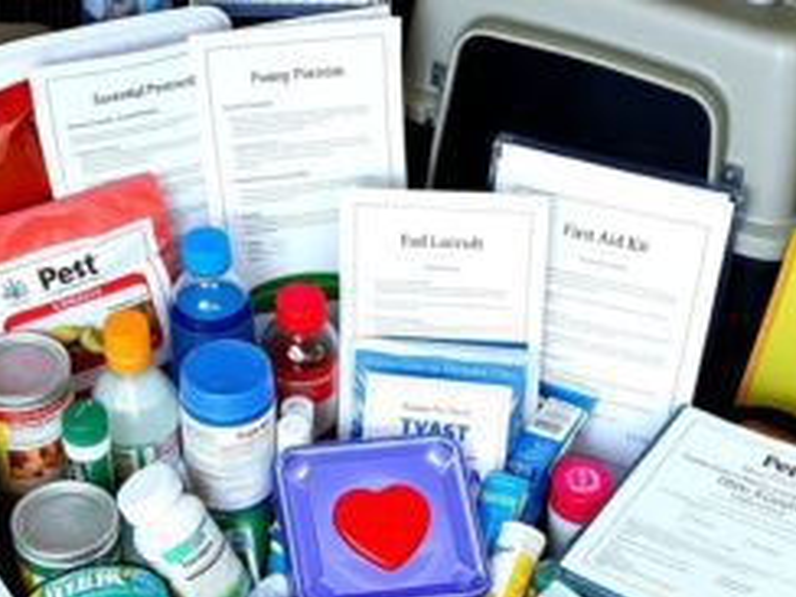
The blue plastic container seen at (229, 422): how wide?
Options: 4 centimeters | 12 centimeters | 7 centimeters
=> 7 centimeters
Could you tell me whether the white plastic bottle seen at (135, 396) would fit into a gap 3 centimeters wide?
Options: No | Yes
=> No
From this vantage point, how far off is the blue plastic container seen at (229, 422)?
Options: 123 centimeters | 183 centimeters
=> 183 centimeters
